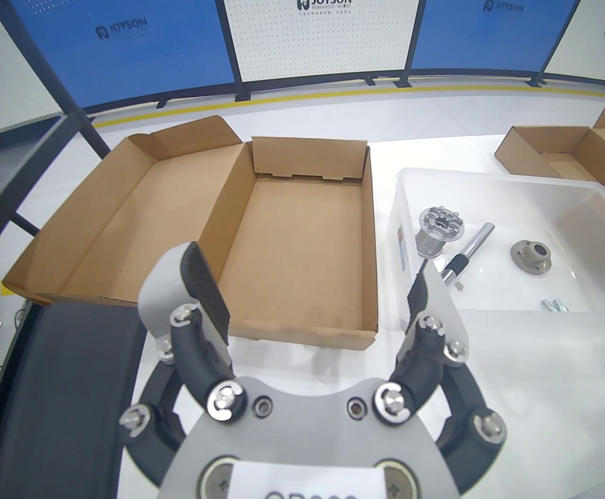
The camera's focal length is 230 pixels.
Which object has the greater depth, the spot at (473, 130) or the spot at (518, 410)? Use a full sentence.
Checking the spot at (473, 130) against the spot at (518, 410), the farther from the camera turns out to be the spot at (473, 130).

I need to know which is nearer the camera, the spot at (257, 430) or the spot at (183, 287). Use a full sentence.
Comparing how far the spot at (257, 430) and the spot at (183, 287) are from the camera, the nearer is the spot at (257, 430).

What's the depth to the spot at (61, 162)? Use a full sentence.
In this image, the depth of the spot at (61, 162) is roughly 1.376 meters.

